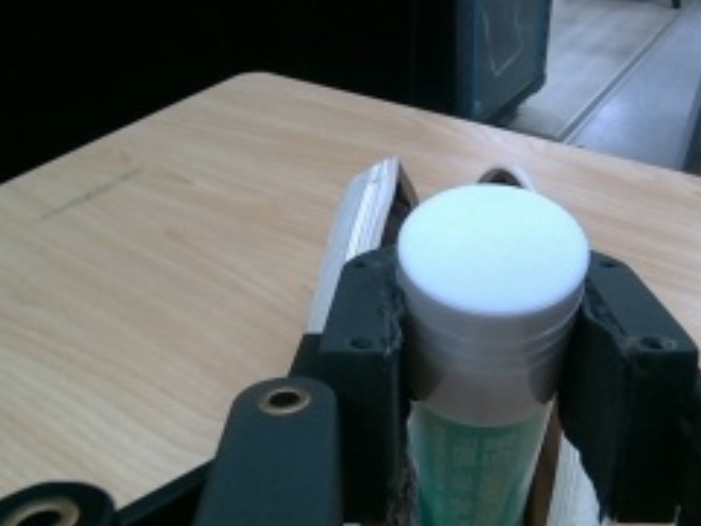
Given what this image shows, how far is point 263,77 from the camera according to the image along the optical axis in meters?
0.658

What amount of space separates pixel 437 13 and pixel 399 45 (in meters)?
0.112

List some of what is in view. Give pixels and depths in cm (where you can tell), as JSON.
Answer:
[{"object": "tube", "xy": [490, 274]}, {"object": "white case", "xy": [353, 225], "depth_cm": 23.6}]

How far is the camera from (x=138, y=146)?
0.549 m

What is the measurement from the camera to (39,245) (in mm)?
444

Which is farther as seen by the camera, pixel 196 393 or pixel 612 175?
pixel 612 175

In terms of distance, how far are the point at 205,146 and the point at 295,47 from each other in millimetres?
1106

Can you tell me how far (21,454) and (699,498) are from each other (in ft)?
1.015

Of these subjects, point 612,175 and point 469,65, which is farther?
point 469,65

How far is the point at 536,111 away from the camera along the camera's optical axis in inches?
78.77

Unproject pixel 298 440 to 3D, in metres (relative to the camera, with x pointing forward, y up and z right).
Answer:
(0.063, -0.017, -0.005)

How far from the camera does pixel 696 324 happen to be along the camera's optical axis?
0.323 meters

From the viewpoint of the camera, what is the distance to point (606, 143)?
1809 millimetres

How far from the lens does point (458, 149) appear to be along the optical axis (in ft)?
1.648

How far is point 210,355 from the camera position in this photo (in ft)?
1.124

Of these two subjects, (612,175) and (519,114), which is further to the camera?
(519,114)

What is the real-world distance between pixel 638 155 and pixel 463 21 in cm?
67.3

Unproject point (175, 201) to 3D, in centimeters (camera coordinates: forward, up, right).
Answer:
(47.2, 4.4, -12.3)
